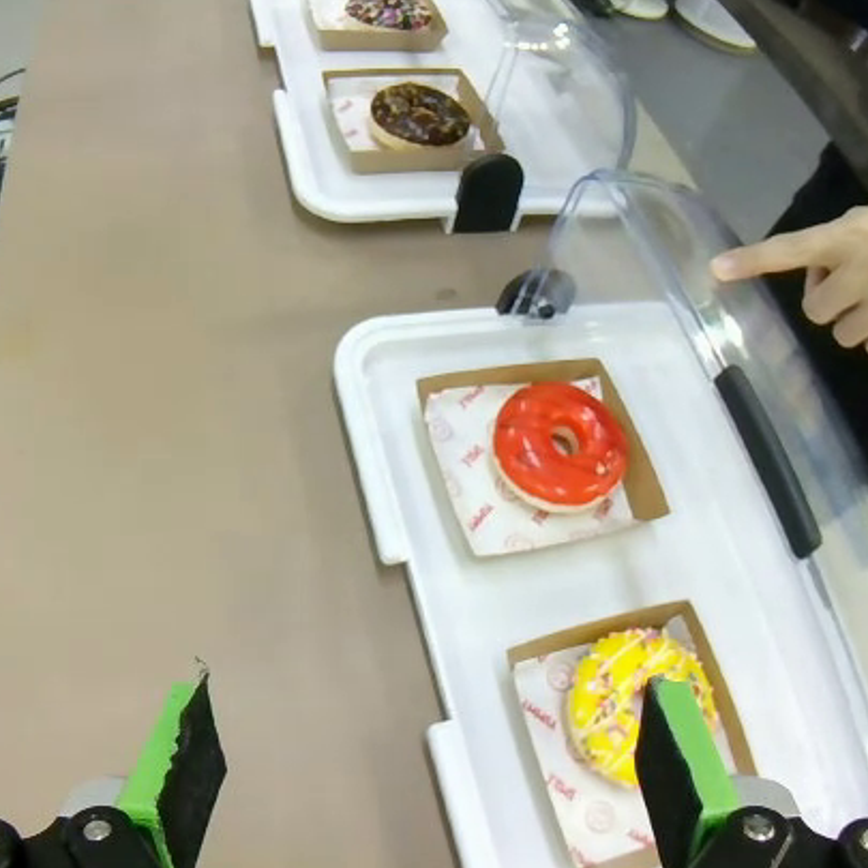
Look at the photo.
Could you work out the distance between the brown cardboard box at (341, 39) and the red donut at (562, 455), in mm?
523
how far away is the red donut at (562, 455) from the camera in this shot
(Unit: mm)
495
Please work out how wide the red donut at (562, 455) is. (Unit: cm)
8.8
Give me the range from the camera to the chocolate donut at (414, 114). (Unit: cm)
64.6
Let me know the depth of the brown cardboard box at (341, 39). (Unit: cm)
71.3
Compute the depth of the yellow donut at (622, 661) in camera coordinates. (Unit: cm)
43.1
